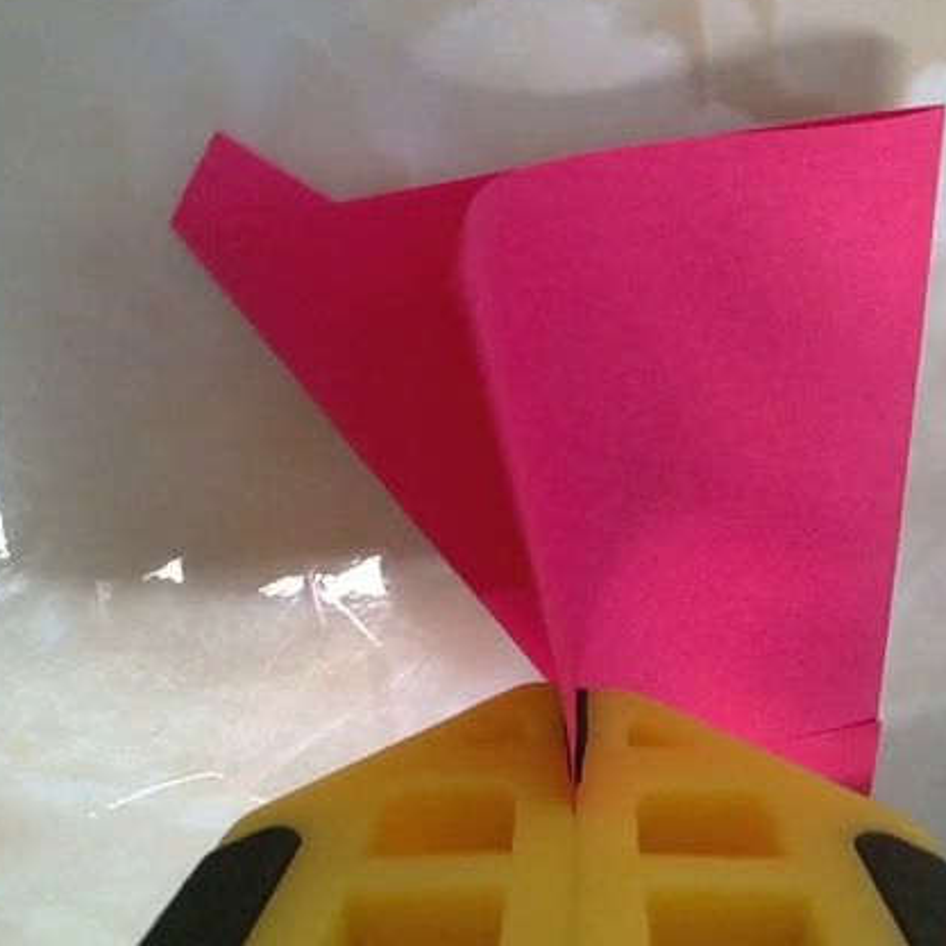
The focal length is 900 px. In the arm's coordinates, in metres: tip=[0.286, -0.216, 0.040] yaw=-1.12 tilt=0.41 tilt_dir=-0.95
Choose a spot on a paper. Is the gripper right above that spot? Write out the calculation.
Paper: pixel (699, 402)
Going straight down, the gripper lands at: (501, 608)
Gap right in the image ≈ 0.025 m
Gap up in the image ≈ 0.026 m
Image right, in the arm's axes = (cos(yaw), sin(yaw)) = (cos(-1.12), sin(-1.12)) = (0.436, -0.900)
Image up, in the arm's axes = (-sin(yaw), cos(yaw)) = (0.900, 0.436)
Move = gap right × image right + gap up × image up = 0.025 × (0.436, -0.900) + 0.026 × (0.900, 0.436) = (0.034, -0.011) m
Goal = tip + move = (0.286, -0.216) + (0.034, -0.011) = (0.320, -0.227) m
Distance to move = √(0.034² + (-0.011)²) = 0.036 m
Lined up (within 0.02 m)? 0.036 ≥ 0.02, so no
